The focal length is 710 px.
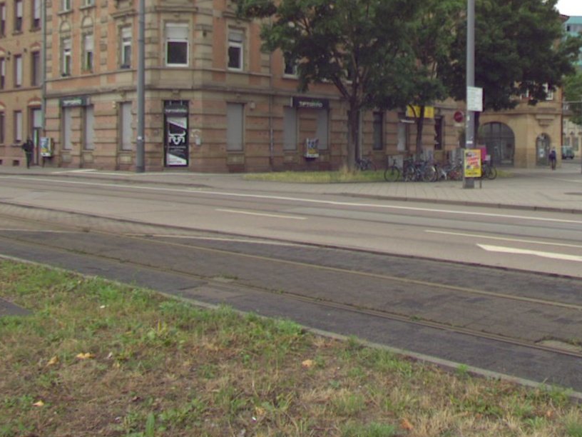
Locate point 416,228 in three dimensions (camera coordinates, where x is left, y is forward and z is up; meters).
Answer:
(-2.43, 13.61, -0.18)

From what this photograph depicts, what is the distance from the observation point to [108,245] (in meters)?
10.9

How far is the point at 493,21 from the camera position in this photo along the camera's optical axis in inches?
1444

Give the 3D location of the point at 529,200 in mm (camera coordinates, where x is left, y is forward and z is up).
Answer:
(-6643, 19416, 476)

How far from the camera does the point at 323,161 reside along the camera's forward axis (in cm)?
4067

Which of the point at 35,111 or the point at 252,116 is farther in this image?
the point at 35,111

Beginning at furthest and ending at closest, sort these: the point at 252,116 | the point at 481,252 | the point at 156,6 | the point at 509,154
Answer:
the point at 509,154, the point at 252,116, the point at 156,6, the point at 481,252

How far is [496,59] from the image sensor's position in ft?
117

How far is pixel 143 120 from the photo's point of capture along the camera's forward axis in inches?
1324

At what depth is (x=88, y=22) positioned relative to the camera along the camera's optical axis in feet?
124

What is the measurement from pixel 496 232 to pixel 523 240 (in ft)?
4.43

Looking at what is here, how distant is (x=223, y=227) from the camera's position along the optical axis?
1353 centimetres

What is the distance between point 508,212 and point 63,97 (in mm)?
28953

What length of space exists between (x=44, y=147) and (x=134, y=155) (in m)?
8.58

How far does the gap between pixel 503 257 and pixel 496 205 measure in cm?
918

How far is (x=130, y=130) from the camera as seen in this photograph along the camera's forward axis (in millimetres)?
35174

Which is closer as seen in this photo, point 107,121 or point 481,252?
point 481,252

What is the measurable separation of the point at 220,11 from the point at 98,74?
25.0 feet

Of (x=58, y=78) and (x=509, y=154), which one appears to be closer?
(x=58, y=78)

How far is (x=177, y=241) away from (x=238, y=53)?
85.4 feet

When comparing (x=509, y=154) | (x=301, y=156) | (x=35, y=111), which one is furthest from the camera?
(x=509, y=154)

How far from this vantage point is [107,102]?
36.5m

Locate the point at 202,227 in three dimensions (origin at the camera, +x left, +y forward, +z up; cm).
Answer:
(163, 1348, -15)
